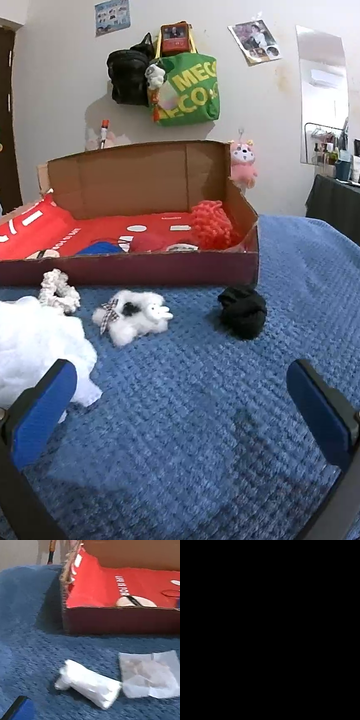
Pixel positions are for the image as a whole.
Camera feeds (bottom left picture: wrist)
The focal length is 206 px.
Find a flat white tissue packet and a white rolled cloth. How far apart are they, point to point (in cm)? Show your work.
Flat white tissue packet: pixel (151, 676), depth ≈ 16.9 cm
White rolled cloth: pixel (88, 684), depth ≈ 15.0 cm
Difference in the image plane ≈ 5.1 cm
Depth difference = 16.9 − 15.0 = 1.9 cm
Distance = √(difference in the image plane² + depth difference²) = √(5.1² + 1.9²) = 5.4 cm
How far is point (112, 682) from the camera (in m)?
0.15
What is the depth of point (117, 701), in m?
0.16
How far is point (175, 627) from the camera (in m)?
0.22
